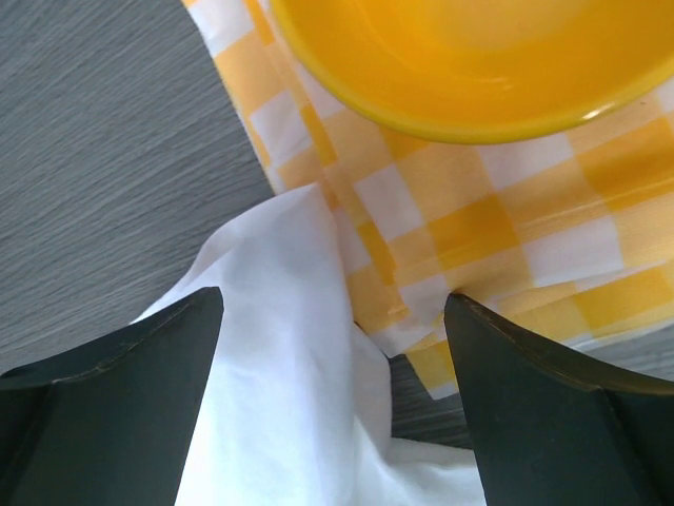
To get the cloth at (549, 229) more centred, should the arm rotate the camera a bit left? No
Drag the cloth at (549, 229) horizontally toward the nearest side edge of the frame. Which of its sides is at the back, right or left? Left
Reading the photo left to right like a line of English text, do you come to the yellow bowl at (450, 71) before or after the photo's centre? After
